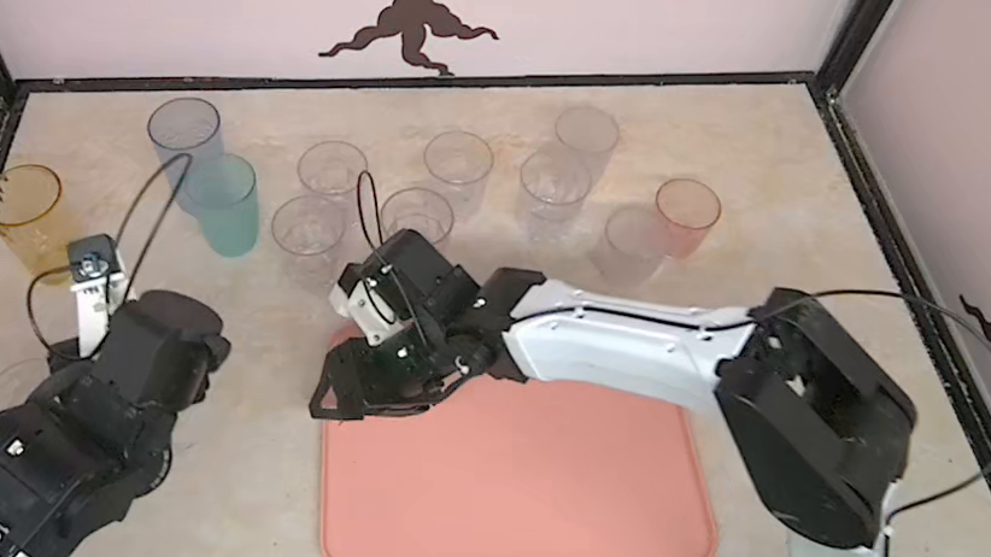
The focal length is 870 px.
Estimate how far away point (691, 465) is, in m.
0.884
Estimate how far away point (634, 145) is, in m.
1.165
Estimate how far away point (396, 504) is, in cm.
85.9
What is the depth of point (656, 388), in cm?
57.3
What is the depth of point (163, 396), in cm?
54.4
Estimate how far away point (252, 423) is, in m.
0.923
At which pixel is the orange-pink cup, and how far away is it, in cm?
(688, 209), 100.6 cm
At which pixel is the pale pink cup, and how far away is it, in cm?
(635, 234), 98.8 cm
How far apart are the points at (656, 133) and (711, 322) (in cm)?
69.3
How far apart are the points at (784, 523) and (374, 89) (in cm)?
80.7
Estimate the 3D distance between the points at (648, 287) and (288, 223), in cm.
42.4
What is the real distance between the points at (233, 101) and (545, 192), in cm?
44.3
